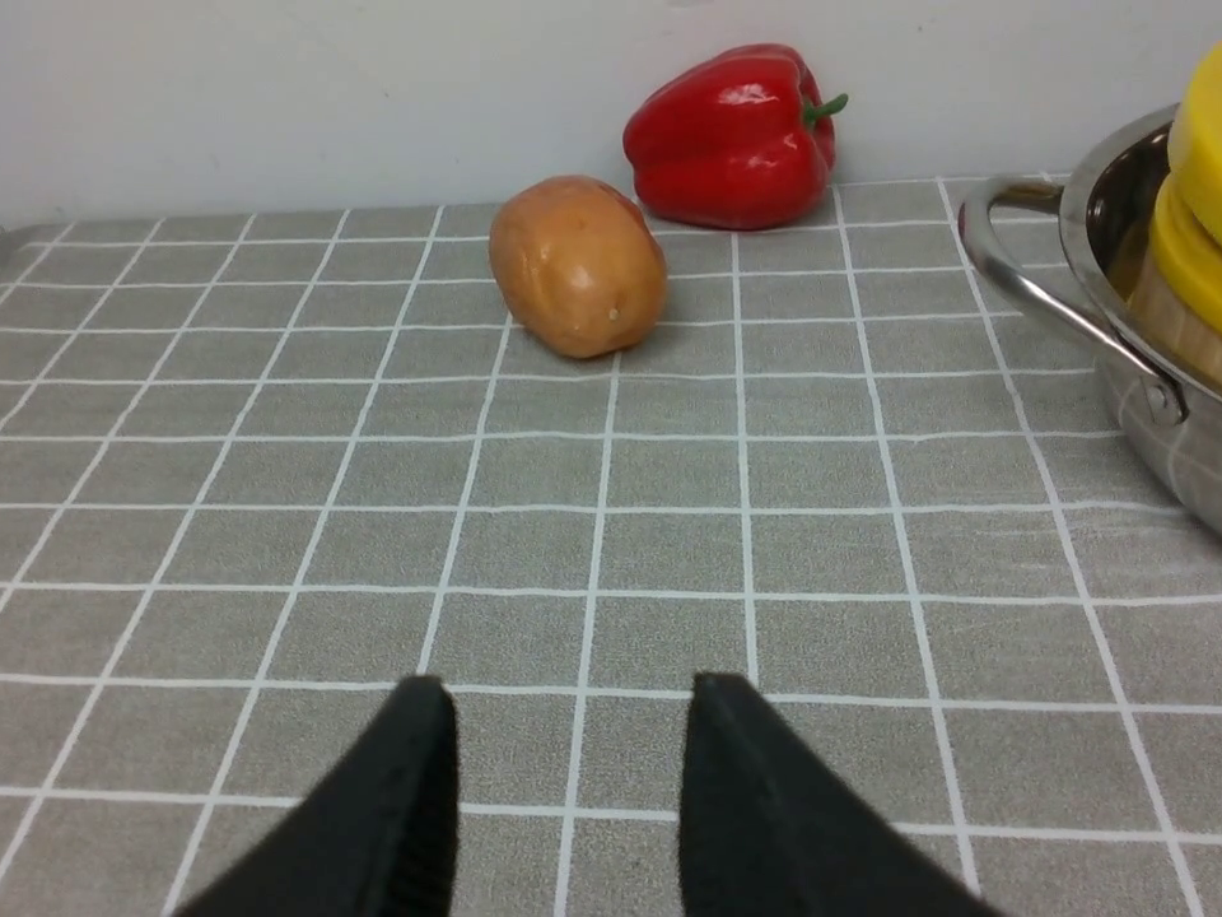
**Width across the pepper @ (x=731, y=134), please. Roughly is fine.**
about 9 centimeters

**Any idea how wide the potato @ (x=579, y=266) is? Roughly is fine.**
about 6 centimeters

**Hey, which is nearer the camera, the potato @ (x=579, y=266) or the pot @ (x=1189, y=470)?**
the pot

